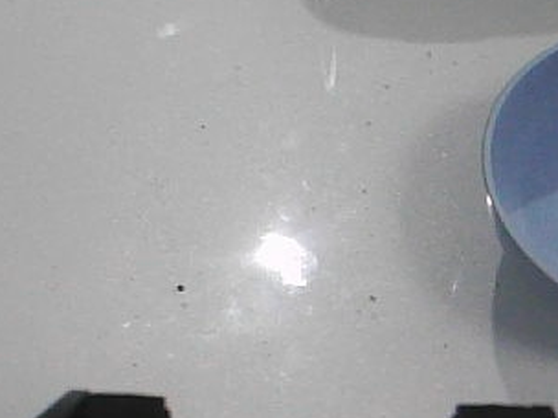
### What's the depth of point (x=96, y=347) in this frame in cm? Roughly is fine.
about 36 centimeters

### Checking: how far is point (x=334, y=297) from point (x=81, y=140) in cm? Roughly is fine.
about 14 centimeters

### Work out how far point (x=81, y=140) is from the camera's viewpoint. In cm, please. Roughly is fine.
about 41 centimeters

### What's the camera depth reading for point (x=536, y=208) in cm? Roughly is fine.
about 37 centimeters

